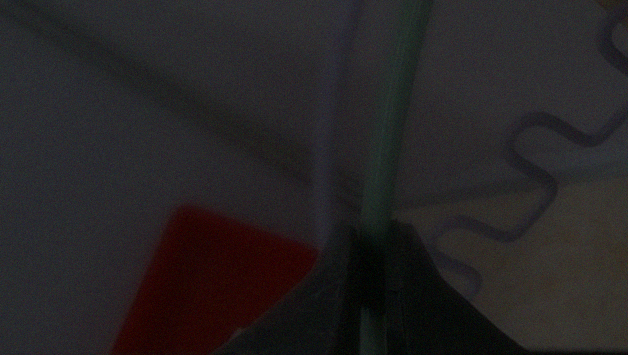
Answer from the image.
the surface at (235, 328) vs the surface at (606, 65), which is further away Looks like the surface at (235, 328).
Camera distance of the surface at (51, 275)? That's 30.4 inches.
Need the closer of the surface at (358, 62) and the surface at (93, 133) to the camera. Should be the surface at (358, 62).
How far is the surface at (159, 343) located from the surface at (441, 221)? approx 14.6 inches
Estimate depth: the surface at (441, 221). Depth: 33.1 inches.
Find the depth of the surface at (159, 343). Around 31.0 inches.
